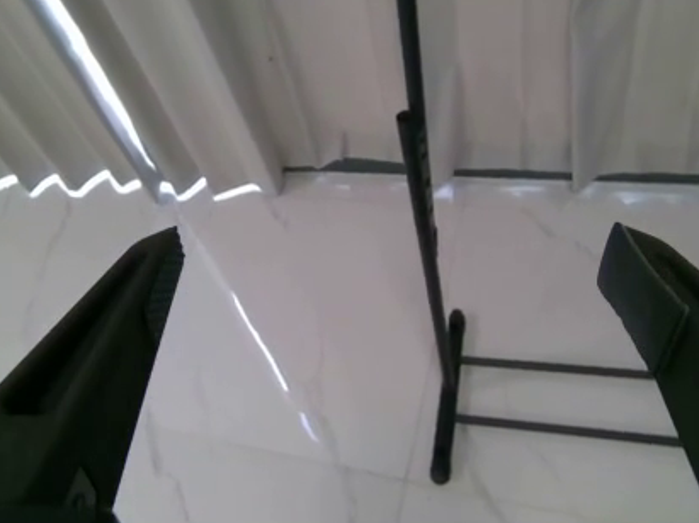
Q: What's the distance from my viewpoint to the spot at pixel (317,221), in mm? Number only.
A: 1654
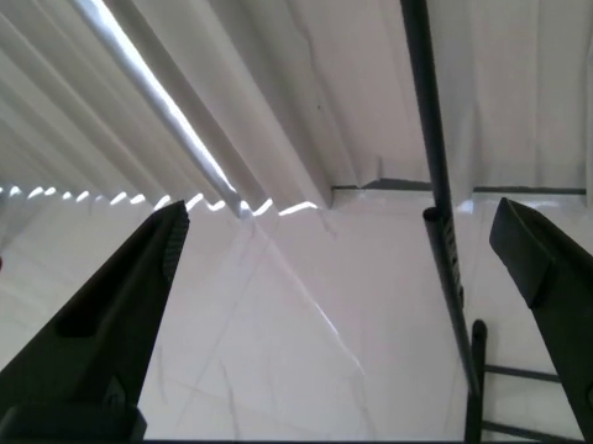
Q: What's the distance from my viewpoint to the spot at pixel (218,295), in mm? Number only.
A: 1561
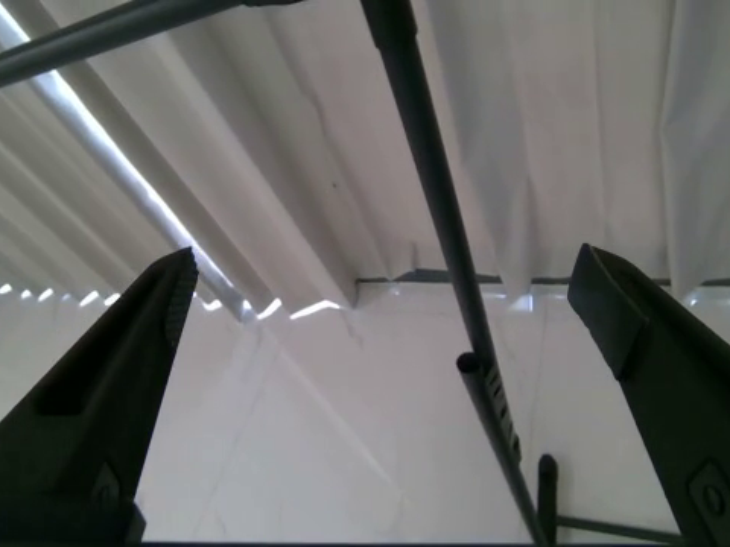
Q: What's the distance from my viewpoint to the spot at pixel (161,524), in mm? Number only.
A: 1312
